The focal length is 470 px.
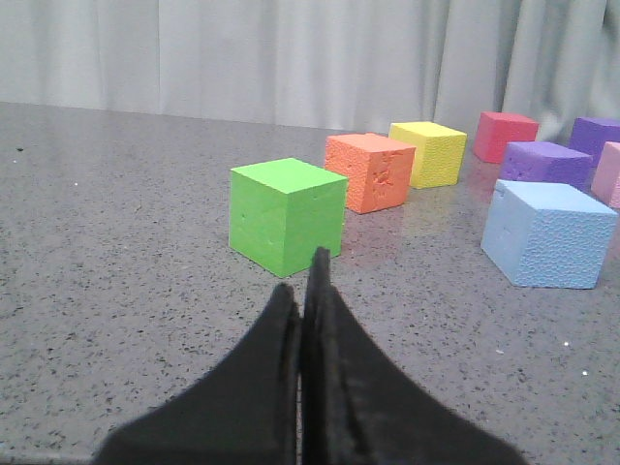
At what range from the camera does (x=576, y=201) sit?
33.9cm

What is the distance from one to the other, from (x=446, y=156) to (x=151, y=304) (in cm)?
36.5

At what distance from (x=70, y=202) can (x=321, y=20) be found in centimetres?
47.2

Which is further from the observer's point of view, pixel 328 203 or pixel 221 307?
pixel 328 203

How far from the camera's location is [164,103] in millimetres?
765

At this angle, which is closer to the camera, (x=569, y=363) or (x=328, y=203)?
(x=569, y=363)

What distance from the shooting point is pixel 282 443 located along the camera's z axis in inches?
2.37

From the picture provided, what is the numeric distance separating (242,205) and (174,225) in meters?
0.083

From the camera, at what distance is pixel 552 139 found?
0.795m

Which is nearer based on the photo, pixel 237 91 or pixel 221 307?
pixel 221 307

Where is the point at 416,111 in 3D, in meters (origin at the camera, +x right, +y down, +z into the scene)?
(0.173, -0.163, 0.783)

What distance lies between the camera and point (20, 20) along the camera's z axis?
28.20 inches

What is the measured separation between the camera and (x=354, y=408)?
67 mm

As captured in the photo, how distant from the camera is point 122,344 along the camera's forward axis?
246 mm

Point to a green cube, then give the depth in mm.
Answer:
(286, 215), 304 mm

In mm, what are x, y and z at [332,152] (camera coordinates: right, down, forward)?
(21, -56, 455)

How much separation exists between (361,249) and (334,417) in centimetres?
30.4

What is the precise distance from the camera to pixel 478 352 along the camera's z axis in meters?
0.265
